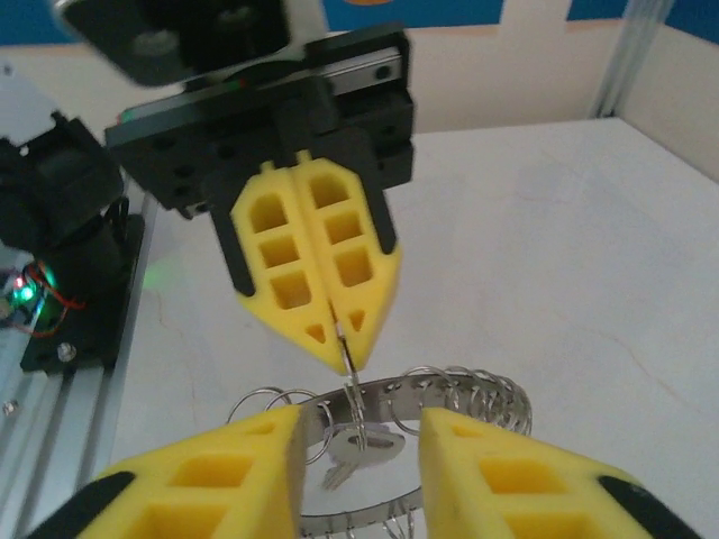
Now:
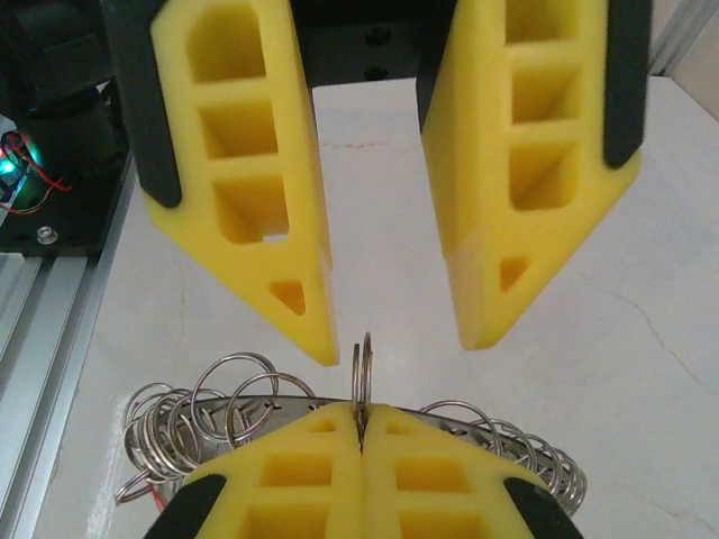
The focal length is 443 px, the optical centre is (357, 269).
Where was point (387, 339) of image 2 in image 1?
hidden
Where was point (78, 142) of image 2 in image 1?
[88, 262]
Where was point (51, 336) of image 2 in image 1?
[76, 444]
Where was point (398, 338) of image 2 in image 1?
hidden
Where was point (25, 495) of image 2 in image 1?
out of view
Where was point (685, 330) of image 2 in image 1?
[667, 354]
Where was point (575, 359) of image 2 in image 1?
[565, 398]
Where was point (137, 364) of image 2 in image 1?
hidden
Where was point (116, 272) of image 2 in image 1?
[131, 374]
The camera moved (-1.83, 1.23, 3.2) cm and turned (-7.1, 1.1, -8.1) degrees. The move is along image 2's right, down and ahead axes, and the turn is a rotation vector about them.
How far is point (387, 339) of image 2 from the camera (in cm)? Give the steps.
Same point in image 1: hidden, so can't triangulate
Depth ≈ 31.0 cm
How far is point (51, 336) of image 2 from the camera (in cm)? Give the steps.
Same point in image 1: (76, 444)
Lens distortion: small
Corrected for the turn = (76, 444) rotated by (7.1, -1.1, 8.1) degrees = (56, 345)
Shift in y = 345 − 336 = 9 px, too small to triangulate
Depth ≈ 28.4 cm
